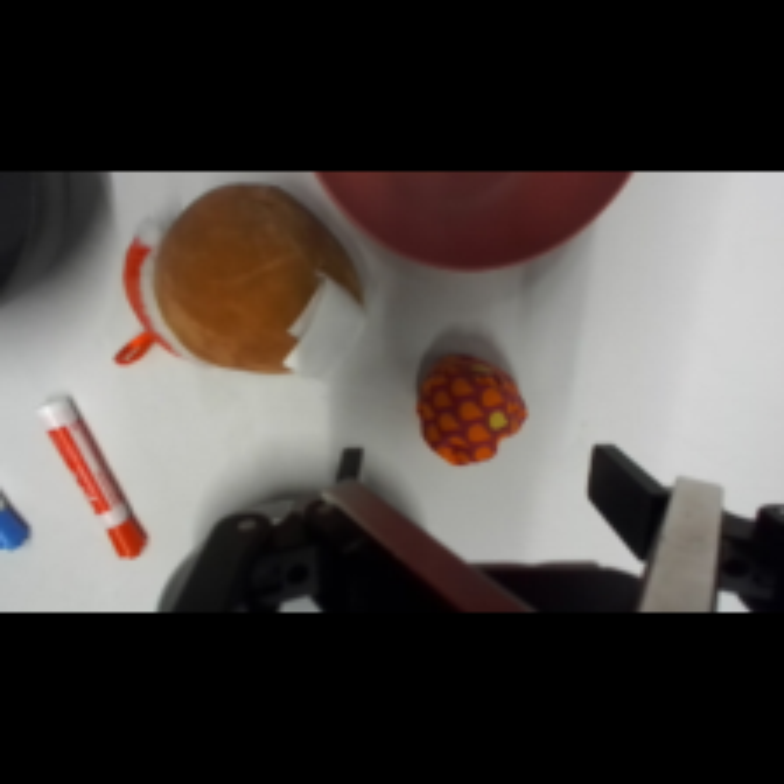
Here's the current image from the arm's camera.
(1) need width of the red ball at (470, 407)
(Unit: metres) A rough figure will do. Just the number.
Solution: 0.06
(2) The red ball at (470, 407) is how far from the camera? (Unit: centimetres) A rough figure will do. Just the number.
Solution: 23
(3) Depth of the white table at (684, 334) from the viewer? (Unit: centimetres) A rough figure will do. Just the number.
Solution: 28
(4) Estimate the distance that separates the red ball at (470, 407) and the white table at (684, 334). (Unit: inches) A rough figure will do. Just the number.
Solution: 6
